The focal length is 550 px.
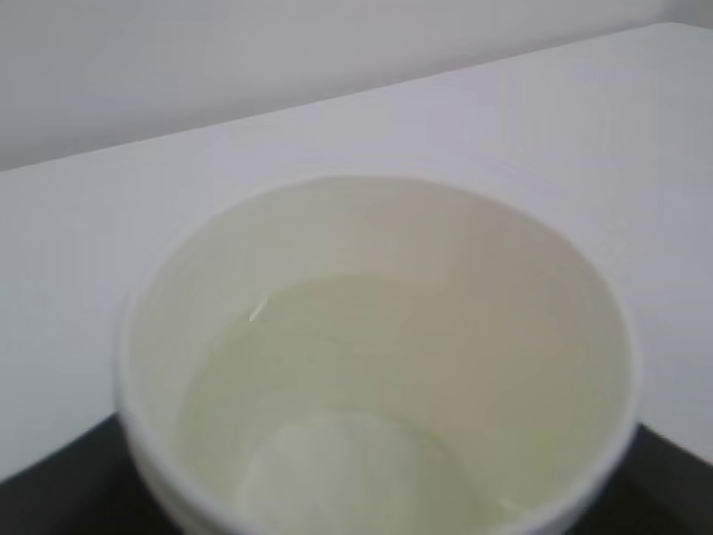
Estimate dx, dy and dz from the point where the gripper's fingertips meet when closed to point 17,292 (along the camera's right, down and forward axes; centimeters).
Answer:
(-12.3, -1.6, 7.7)

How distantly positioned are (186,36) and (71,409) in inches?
9.44

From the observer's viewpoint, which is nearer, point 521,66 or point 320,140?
point 320,140

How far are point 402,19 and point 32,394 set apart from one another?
363 mm

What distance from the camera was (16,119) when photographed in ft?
0.950

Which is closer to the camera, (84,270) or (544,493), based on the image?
(544,493)

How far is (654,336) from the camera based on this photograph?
0.194 m

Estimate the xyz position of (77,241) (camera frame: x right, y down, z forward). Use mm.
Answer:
(-114, -3, 226)

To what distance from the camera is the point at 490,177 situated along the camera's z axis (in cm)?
29.3

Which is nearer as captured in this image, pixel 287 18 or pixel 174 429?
pixel 174 429

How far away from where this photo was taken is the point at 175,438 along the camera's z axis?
9.7 centimetres

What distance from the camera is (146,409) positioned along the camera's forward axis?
9.1cm

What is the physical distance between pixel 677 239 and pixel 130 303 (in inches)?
9.16

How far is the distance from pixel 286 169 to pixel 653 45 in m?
0.472

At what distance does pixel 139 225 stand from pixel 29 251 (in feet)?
0.137

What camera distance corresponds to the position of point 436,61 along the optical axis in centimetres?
46.7

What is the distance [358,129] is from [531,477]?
261mm

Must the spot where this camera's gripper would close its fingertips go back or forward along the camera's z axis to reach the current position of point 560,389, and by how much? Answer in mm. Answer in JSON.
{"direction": "back", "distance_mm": 20}

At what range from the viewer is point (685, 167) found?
0.317 m

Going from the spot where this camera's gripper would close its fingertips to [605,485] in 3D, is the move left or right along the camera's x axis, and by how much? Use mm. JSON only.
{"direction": "right", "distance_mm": 34}

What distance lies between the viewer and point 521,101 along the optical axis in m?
0.399

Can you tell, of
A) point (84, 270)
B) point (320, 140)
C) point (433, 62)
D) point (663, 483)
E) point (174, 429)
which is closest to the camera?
point (663, 483)

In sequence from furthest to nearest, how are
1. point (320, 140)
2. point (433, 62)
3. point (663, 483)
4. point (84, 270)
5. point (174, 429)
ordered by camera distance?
point (433, 62), point (320, 140), point (84, 270), point (174, 429), point (663, 483)

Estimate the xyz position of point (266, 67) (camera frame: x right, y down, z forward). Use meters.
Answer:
(-0.060, -0.122, 0.368)

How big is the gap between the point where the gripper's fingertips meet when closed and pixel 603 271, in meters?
0.142

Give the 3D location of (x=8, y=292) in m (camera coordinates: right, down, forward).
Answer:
(-0.124, 0.015, 0.197)

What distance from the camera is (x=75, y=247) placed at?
0.222 metres
